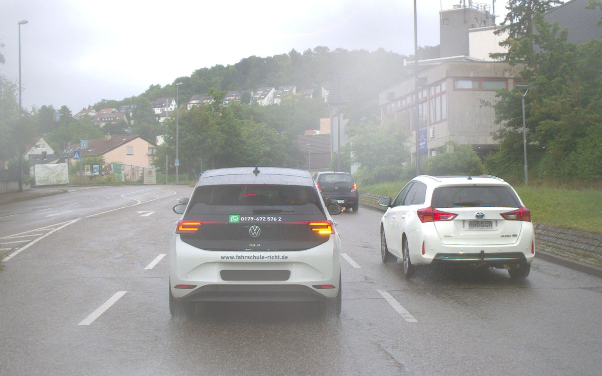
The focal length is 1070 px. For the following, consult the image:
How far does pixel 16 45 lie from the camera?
55180 millimetres

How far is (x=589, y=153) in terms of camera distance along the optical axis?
45399mm

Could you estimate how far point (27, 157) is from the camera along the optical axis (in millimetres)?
70045

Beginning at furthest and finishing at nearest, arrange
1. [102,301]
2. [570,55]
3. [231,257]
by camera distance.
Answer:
[570,55] > [102,301] > [231,257]

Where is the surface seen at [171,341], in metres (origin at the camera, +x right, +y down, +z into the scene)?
(-1.14, 1.41, 9.69)

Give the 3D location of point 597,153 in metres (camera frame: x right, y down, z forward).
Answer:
(12.26, -1.26, 44.20)

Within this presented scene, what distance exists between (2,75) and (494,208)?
42906mm

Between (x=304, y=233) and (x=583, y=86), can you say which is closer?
(x=304, y=233)

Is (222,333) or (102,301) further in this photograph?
(102,301)

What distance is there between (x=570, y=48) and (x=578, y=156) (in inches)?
252

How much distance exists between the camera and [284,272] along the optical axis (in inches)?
396

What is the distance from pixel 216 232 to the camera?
10160mm

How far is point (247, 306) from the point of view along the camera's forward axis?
10.0m

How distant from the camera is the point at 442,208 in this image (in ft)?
46.1

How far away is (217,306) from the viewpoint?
10134 mm

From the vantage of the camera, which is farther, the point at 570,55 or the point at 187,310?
the point at 570,55

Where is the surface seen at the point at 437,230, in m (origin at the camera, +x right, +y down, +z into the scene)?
(1.80, 0.59, 13.89)

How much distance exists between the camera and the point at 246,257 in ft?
33.0

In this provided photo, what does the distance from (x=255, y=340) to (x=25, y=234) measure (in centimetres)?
1631

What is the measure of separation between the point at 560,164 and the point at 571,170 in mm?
1288

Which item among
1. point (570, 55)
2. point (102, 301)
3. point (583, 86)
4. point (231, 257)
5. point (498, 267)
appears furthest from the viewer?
point (570, 55)

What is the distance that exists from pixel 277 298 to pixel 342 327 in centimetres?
69

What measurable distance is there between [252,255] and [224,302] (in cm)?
53
